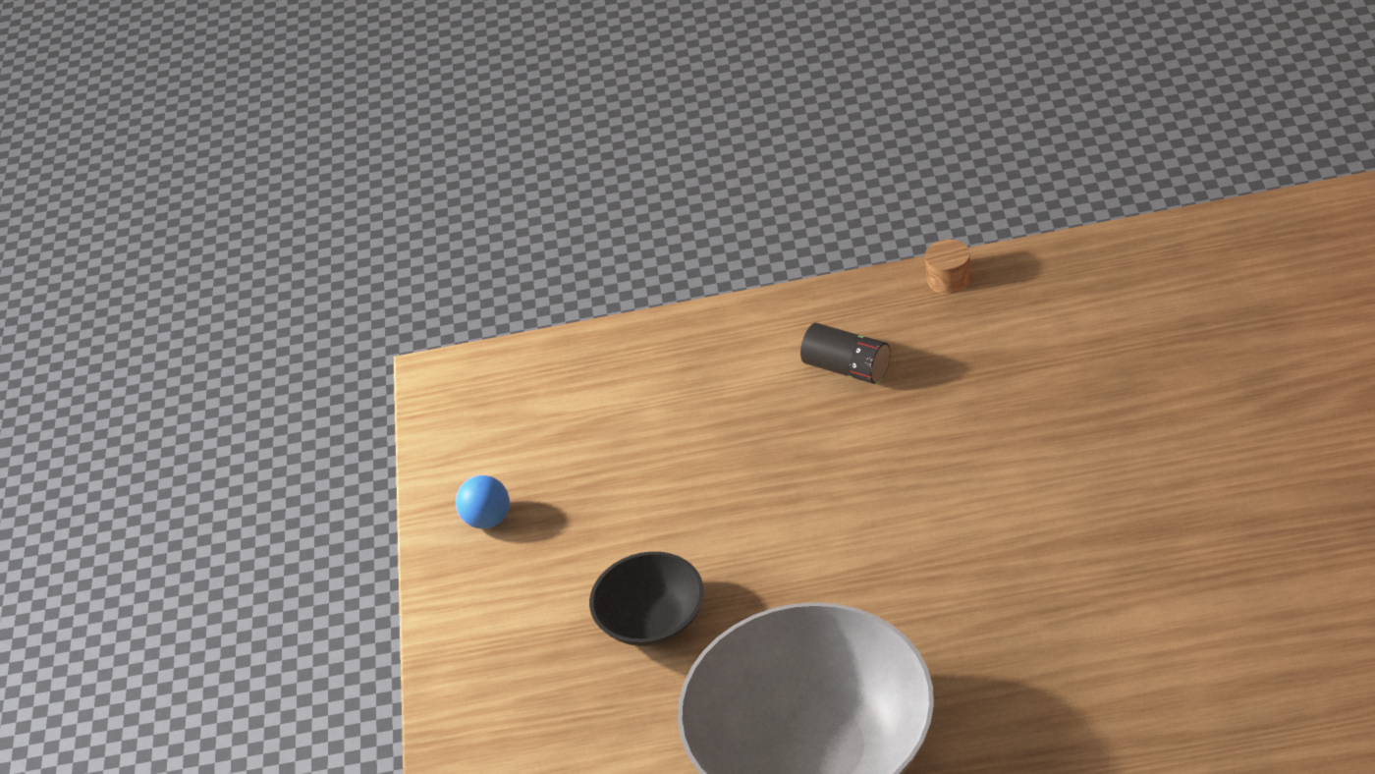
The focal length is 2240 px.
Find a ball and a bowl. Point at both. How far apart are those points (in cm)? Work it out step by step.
Ball: at (482, 502), depth ≈ 164.2 cm
Bowl: at (646, 598), depth ≈ 159.3 cm
Gap in the image plane ≈ 13.8 cm
Depth gap = 164.2 - 159.3 = 4.9 cm
Straight-line distance = sqrt(gap in the image plane^2 + depth gap^2) = sqrt(13.8^2 + 4.9^2) = 14.6 cm
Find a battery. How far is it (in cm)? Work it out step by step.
Location: (845, 353)
Edges: (803, 341), (887, 365)
Apparent size = sqrt((887 - 803)^2 + (365 - 341)^2) = 87 px
True size ≈ 6.7 cm
Distance = focal length * true size / apparent size = 2240 * 6.7 / 87 = 172.5 cm
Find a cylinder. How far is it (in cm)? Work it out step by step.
Location: (948, 266)
Edges: (948, 240), (948, 293)
Apparent size = 293 - 240 = 53 px
True size ≈ 4.2 cm
Distance = focal length * true size / apparent size = 2240 * 4.2 / 53 = 177.5 cm
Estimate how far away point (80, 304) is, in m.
3.245
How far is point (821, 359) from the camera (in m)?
1.711
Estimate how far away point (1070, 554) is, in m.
1.567
